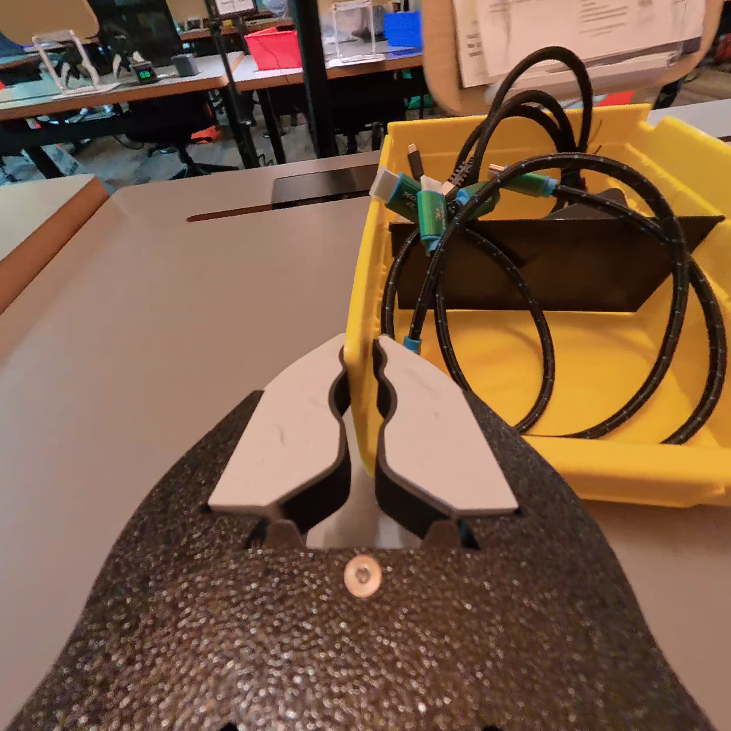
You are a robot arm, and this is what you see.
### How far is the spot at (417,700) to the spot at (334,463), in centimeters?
Estimated: 4.1 cm.

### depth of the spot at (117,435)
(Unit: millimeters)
Roughly 213 mm from the viewpoint.

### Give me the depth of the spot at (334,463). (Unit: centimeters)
I'd say 7.2 cm.

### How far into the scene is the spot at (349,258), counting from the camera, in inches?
The depth is 13.0 in.

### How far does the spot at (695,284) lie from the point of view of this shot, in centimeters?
Around 17.4 cm.

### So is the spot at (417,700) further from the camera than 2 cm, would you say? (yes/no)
Yes.

